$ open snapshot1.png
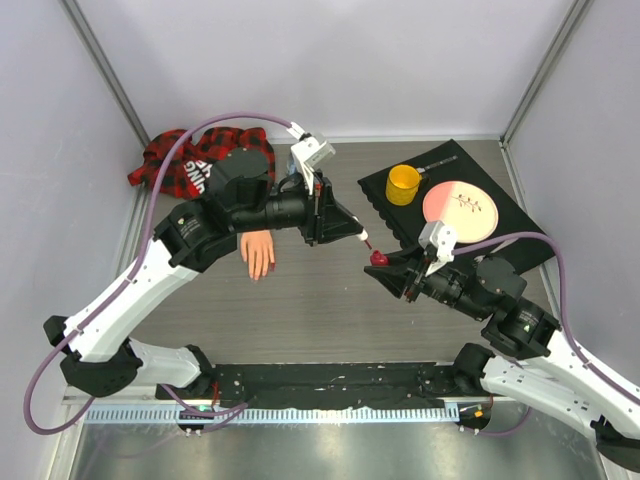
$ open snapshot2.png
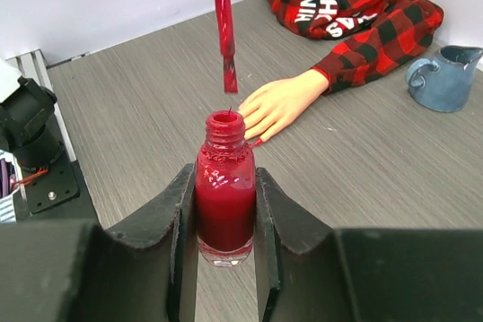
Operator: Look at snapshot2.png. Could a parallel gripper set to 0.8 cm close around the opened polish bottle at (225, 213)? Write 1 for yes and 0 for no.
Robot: 0
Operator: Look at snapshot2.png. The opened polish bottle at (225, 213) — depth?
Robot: Seen from the camera, the opened polish bottle at (225, 213) lies at a depth of 11.0 cm.
